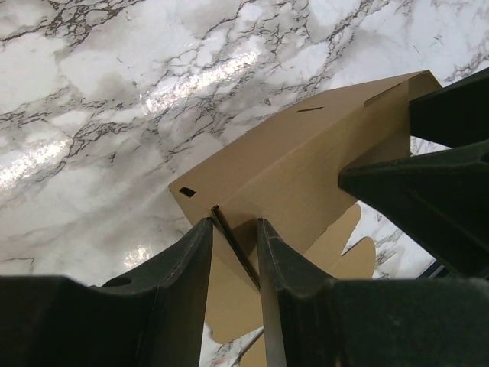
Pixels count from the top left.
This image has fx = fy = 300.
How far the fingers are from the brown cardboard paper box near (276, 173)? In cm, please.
3.3
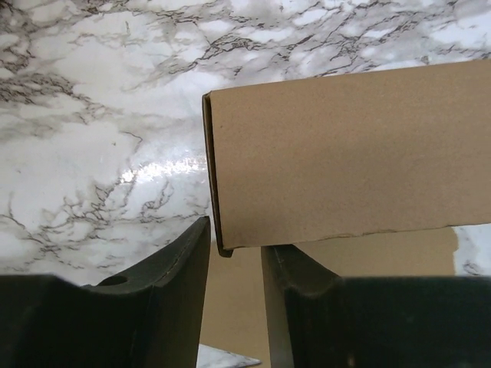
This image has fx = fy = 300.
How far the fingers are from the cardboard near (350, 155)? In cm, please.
6.9
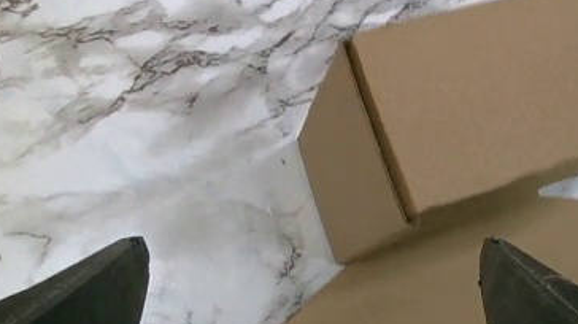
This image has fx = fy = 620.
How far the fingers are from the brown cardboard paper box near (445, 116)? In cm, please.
6.6
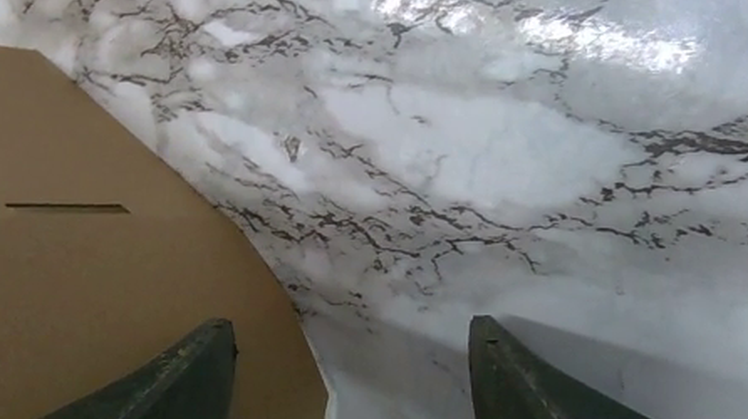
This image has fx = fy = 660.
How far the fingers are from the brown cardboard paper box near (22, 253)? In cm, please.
7.1
